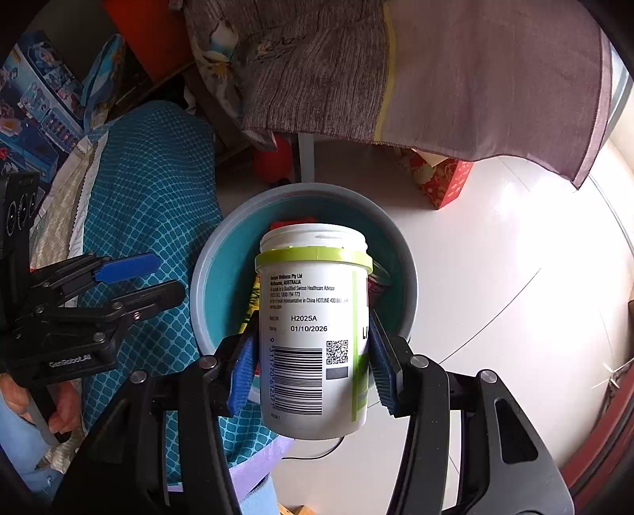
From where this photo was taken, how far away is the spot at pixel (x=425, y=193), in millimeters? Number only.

688

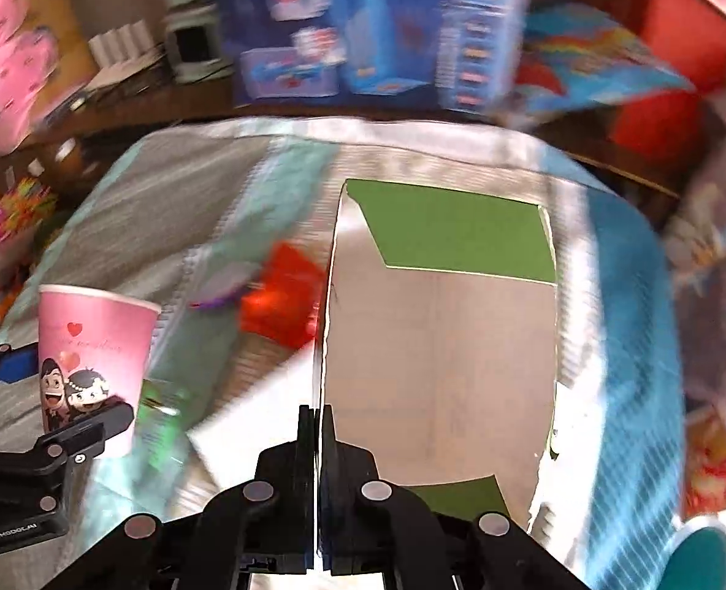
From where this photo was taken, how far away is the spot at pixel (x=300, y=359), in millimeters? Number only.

246

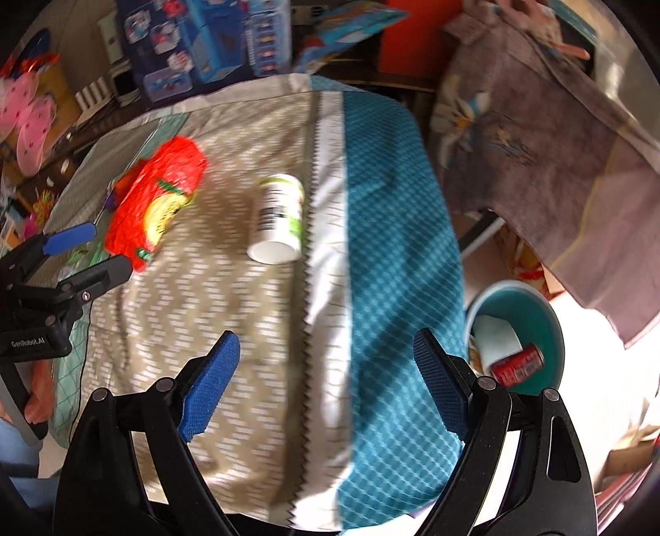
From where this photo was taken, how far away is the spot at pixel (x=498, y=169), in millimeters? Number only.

408

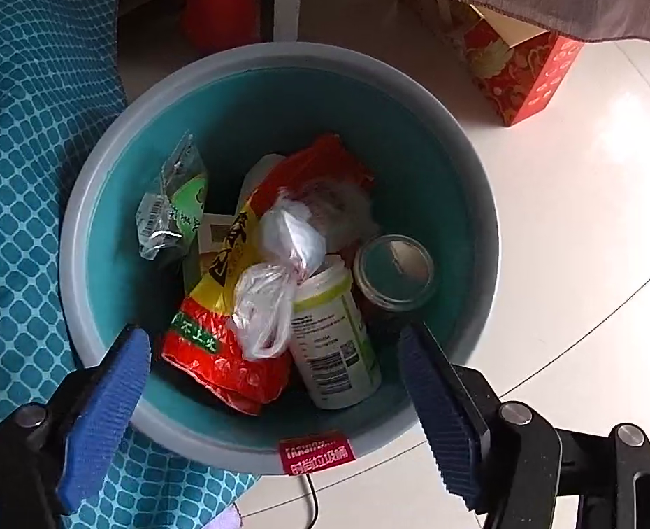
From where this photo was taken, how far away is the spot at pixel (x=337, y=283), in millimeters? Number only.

245

